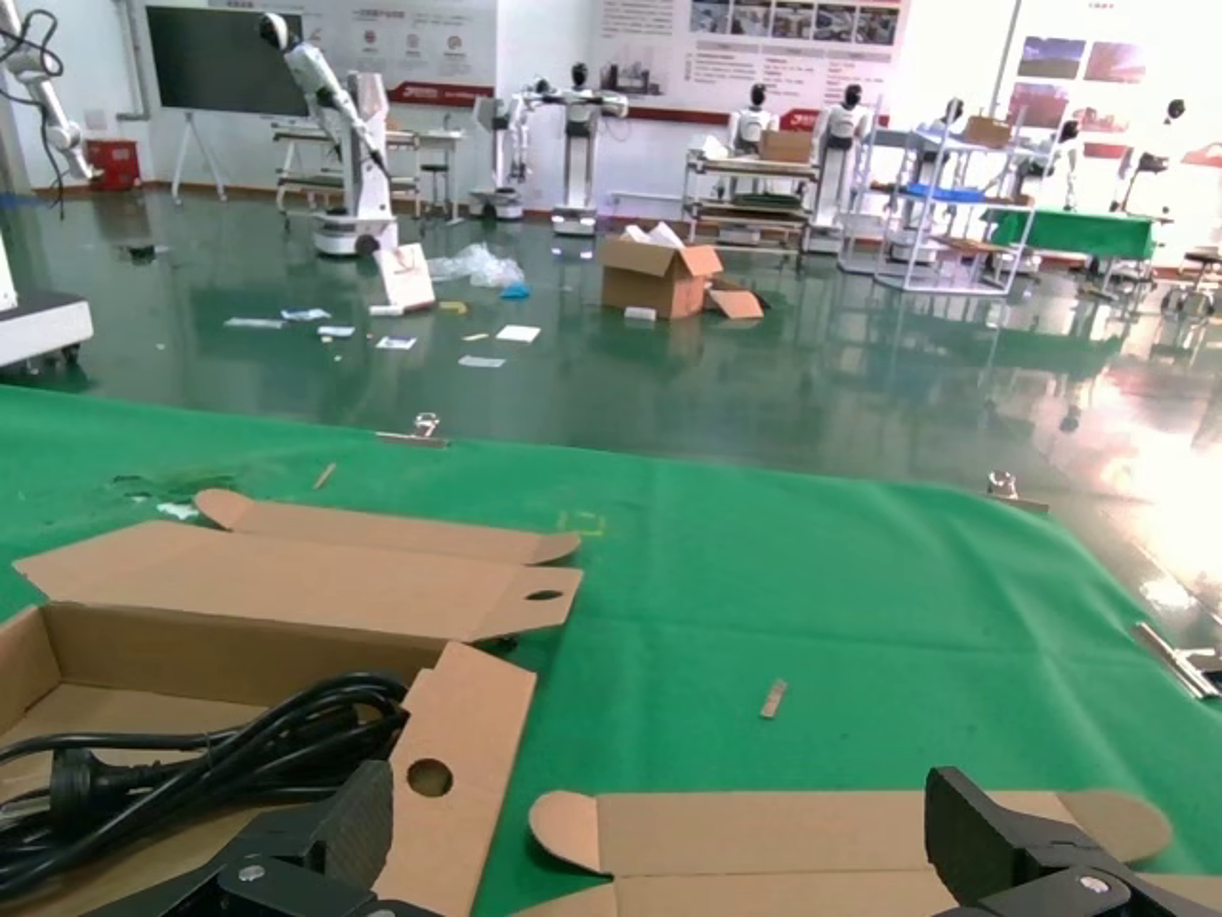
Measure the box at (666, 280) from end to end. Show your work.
Actual span ≈ 55.9 cm
Endpoints: (603, 275), (704, 284)
Span in pixels = √((704 − 603)² + (284 − 275)²) = 101 px
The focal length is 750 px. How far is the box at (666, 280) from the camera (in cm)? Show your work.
Depth = focal length × actual span / span in pixels = 750 × 55.9 / 101 = 415.1 cm
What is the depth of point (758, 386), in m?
3.280
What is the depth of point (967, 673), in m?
0.476
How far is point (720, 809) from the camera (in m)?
0.367
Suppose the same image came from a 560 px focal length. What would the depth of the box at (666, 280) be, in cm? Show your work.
Depth = focal length × actual span / span in pixels = 560 × 55.9 / 101 = 309.9 cm
